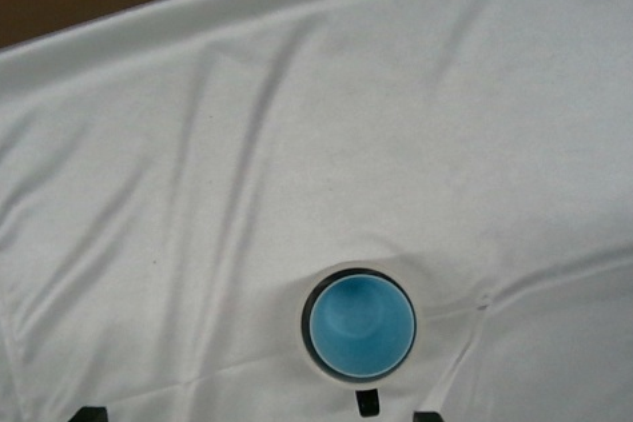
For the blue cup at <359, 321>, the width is 84 mm.
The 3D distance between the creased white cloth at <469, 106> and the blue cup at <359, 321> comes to 220 mm.
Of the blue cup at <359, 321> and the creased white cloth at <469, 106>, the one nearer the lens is the blue cup.
